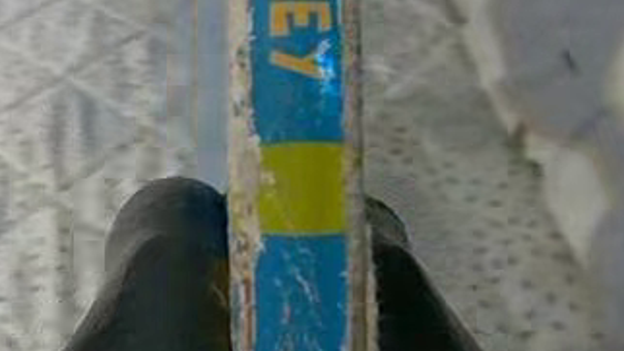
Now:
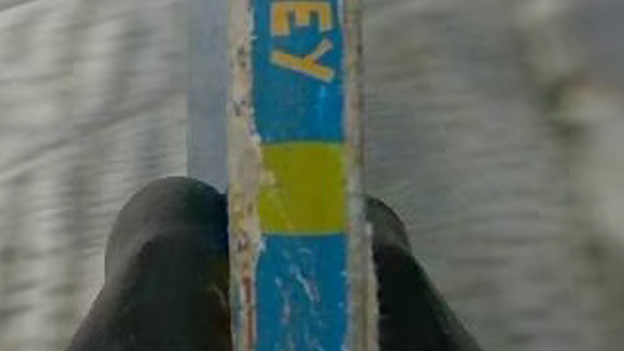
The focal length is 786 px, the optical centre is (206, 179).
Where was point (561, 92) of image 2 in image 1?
[520, 135]
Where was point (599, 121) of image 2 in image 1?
[546, 159]
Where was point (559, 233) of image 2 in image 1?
[535, 250]
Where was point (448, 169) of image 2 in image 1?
[441, 217]
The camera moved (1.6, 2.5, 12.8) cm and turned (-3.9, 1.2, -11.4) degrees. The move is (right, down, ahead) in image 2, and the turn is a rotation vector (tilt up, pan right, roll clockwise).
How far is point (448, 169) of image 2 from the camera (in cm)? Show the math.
Same point in image 1: (441, 217)
Lens distortion: small
Corrected for the turn = (441, 217) rotated by (3.9, -1.2, 11.4) degrees = (416, 207)
Parallax in y = 207 - 169 = 38 px
Pixels from centre = 207 - 179 = 28 px
Depth = (focal length * move down - pixels from centre * move ahead) / parallax = (786 * 2.5 - 28 * 12.8) / 38 = (1965 - 358.4) / 38 = 1606.6 / 38 = 42.3 cm
